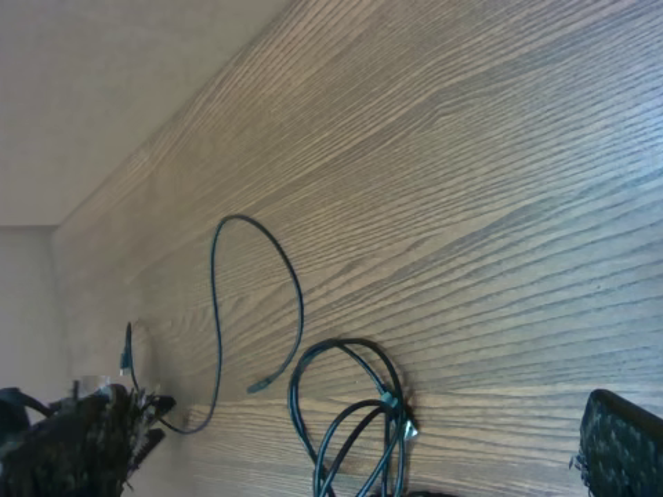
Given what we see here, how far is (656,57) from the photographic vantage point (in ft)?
0.76

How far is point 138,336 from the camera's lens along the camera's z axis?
0.73 m

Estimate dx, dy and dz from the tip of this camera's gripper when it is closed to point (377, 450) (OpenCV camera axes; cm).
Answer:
(3.5, 14.7, 30.5)

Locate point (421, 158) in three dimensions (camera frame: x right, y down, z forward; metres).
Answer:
(0.071, -0.070, 0.343)

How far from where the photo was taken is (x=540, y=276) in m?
0.29

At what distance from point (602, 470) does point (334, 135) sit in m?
0.36

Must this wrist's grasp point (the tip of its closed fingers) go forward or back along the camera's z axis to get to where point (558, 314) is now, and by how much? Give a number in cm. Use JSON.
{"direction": "forward", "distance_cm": 18.5}

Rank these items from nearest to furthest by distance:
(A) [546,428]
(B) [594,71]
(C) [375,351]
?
(B) [594,71] → (A) [546,428] → (C) [375,351]

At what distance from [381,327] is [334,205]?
4.67 inches

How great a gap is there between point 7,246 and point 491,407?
39.89 inches

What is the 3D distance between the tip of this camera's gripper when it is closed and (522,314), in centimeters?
23.8

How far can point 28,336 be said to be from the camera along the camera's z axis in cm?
94.6

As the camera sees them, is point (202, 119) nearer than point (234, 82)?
No

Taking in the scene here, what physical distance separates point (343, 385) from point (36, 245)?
0.86 metres

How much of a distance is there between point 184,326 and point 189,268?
3.32 inches

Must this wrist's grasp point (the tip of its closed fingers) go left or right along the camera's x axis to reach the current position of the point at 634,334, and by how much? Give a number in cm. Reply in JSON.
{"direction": "right", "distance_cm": 17.2}

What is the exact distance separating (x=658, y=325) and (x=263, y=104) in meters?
0.40

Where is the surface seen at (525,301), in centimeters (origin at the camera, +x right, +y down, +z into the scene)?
(13.2, 3.6, 29.5)

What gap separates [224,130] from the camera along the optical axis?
1.723 feet

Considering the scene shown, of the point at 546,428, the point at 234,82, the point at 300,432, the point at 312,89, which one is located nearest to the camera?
the point at 546,428

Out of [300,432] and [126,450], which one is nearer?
[126,450]

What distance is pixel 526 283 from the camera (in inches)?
11.54

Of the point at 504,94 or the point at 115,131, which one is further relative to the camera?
the point at 115,131

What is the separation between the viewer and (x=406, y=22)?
1.125ft

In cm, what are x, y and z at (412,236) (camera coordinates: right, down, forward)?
(6.5, -0.9, 35.6)

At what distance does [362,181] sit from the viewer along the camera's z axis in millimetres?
387

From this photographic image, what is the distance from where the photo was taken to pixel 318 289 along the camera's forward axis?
1.431 feet
